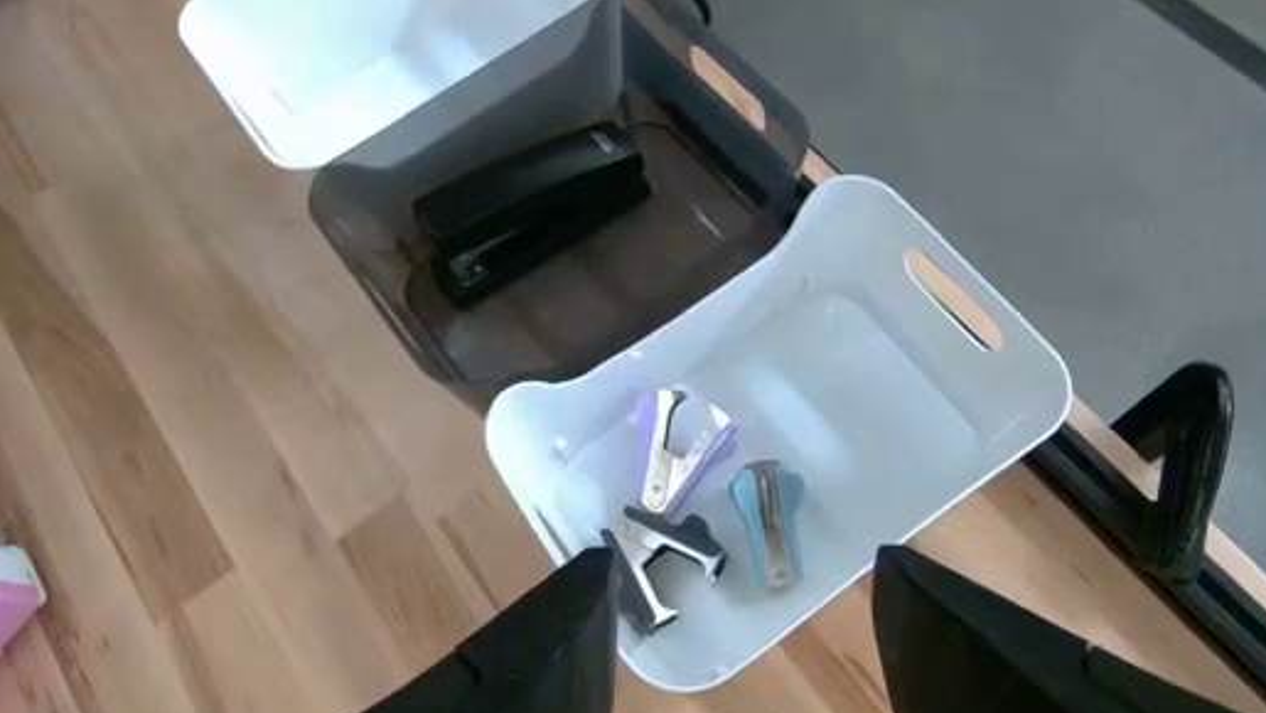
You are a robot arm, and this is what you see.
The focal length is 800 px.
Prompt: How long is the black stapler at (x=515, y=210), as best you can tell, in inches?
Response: 4.7in

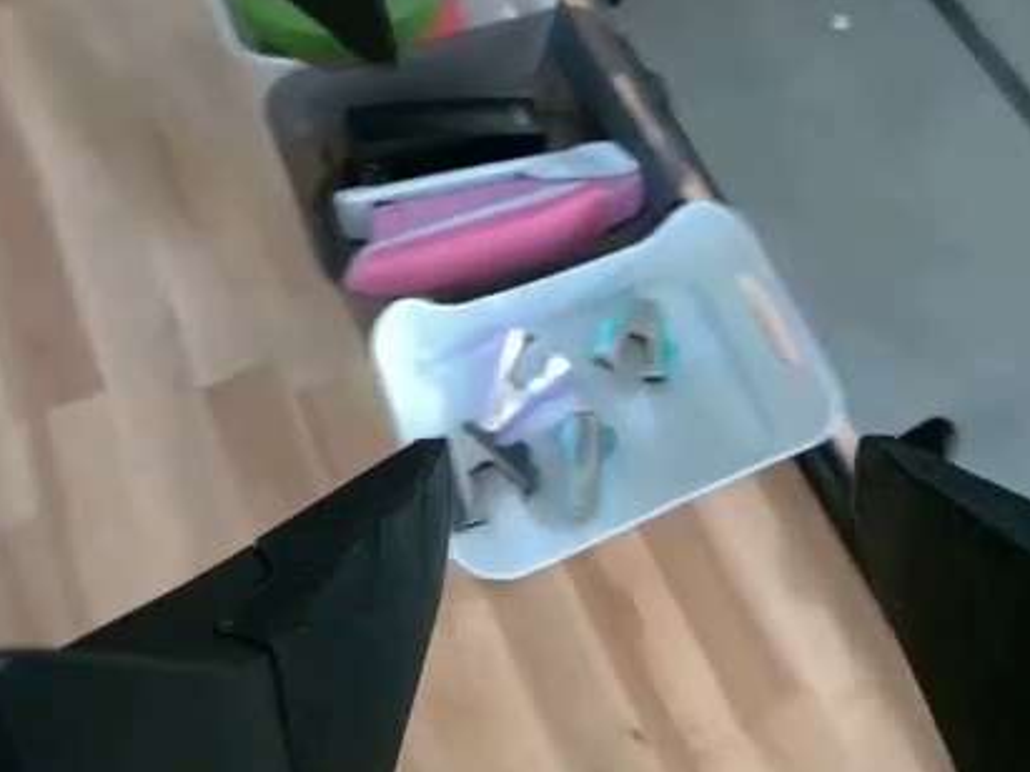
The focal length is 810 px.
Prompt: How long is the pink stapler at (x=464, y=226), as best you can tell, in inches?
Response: 6.2in

